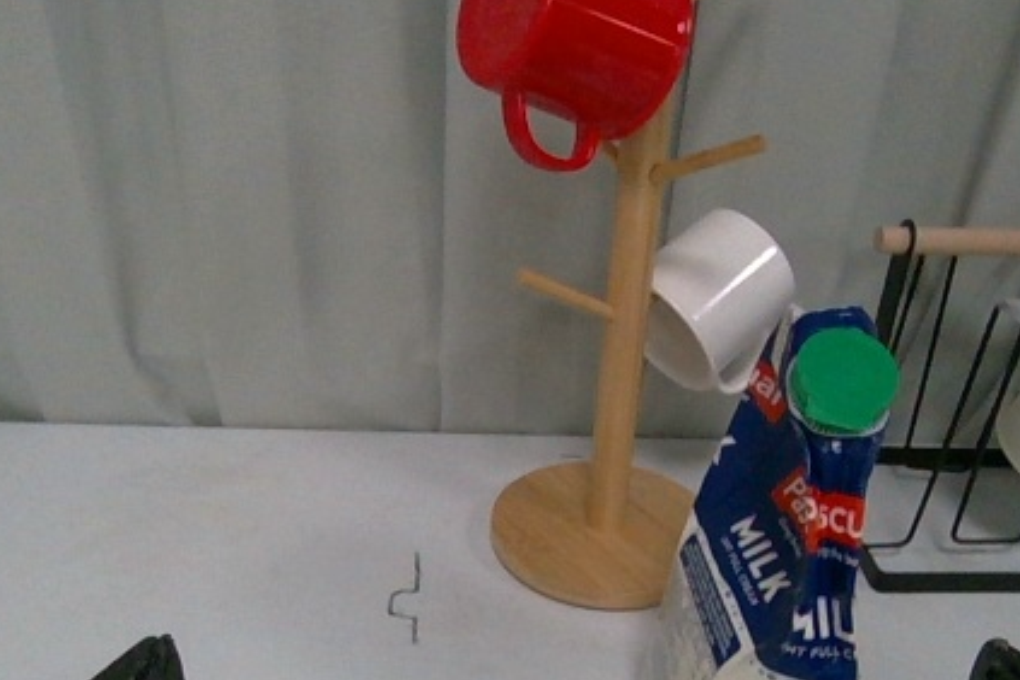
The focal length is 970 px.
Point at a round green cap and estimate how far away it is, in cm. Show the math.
Position in the image: (842, 382)
Opposite edges: (789, 380), (898, 380)
Apparent size = 898 - 789 = 109 px
True size ≈ 3.0 cm
Distance from the camera = focal length × true size / apparent size = 970 × 3.0 / 109 = 26.7 cm
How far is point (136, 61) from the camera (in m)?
0.497
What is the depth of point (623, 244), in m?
0.447
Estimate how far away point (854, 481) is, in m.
0.286
